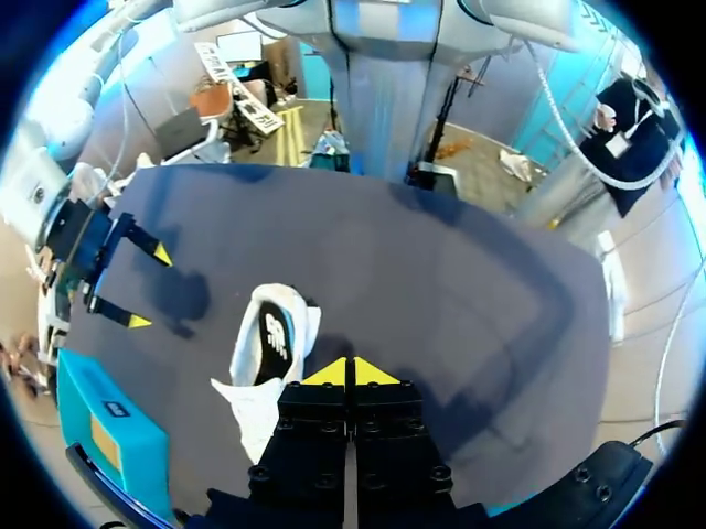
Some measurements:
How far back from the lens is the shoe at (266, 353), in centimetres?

Close to 28.7 centimetres.

